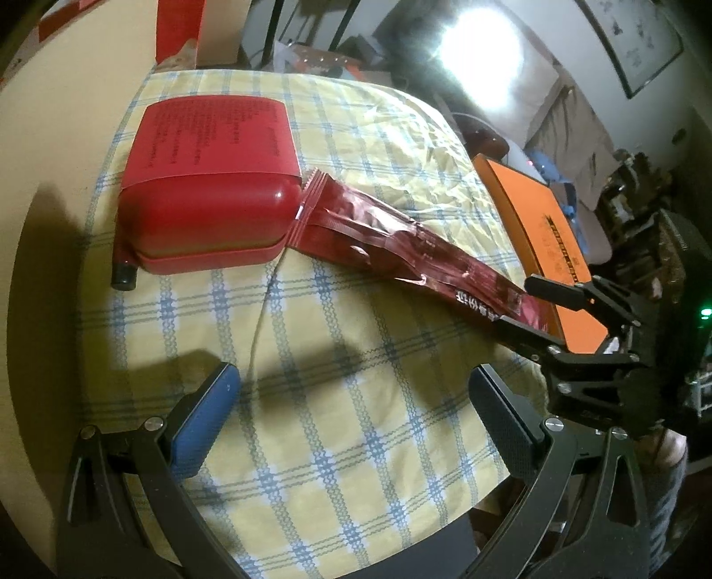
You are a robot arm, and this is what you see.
If you measured from the camera, would the red box seen at (204, 209) or the packet seen at (400, 249) be closer?
The red box.
How far is point (560, 137) away from the packet seen at (400, 249) in centimetres?
140.4 centimeters.
So how far away from us is point (560, 137) in this picture in centimetres?
89.4 centimeters.
Which of point (236, 221) and point (566, 292) is at the front, depth-wise?
Point (236, 221).
the depth at point (302, 343) in centimetres?
13.8 centimeters.
What's the depth of point (300, 472) in this frame in centimetres?
11.1 centimeters.
Next, the distance between point (300, 472) and the red box seen at (204, 209). [centimetres]
12.5 centimeters.
